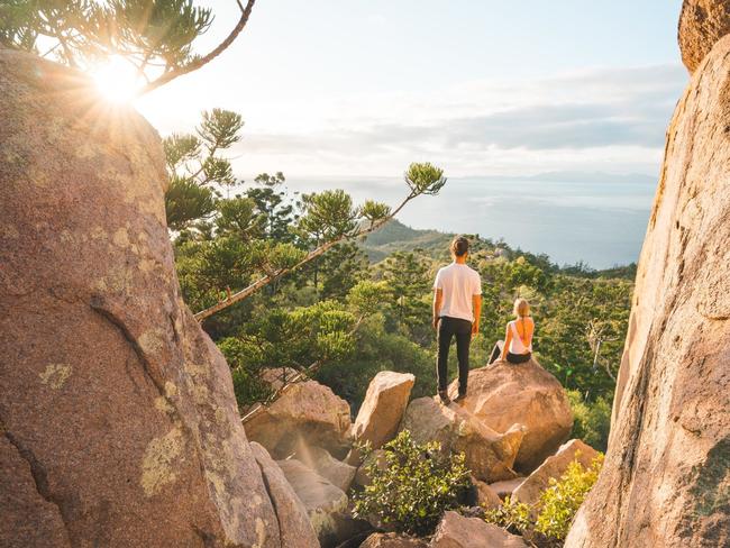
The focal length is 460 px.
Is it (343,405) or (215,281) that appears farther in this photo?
(343,405)

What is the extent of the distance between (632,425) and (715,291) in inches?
56.8

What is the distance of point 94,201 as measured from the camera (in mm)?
3463

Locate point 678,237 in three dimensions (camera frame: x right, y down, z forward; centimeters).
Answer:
(281, -33, 416)

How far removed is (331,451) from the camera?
970 cm

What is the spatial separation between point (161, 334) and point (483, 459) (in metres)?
6.17

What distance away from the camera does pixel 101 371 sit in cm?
327

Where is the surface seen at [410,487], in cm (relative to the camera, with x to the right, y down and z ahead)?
(64, 299, 650)

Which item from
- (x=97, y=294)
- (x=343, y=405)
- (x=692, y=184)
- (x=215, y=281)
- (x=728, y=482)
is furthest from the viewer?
(x=343, y=405)

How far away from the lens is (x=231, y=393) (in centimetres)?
480

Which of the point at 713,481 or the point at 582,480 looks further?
the point at 582,480

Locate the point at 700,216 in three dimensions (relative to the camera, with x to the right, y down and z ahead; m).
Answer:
(2.69, -0.46, 3.73)

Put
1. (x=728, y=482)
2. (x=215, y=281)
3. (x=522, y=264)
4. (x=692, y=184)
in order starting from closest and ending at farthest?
(x=728, y=482)
(x=692, y=184)
(x=215, y=281)
(x=522, y=264)

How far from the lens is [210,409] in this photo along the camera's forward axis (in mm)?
4328

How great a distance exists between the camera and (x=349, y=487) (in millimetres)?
7980

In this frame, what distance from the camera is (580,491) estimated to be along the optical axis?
5500mm

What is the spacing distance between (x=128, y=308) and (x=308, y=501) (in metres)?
4.39

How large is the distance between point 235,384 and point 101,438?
15.9ft

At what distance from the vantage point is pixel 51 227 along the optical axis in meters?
3.22

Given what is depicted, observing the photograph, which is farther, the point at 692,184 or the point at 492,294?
the point at 492,294

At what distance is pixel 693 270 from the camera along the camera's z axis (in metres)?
3.54

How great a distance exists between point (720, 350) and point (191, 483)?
3.82 meters

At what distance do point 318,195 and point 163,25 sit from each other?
3816mm
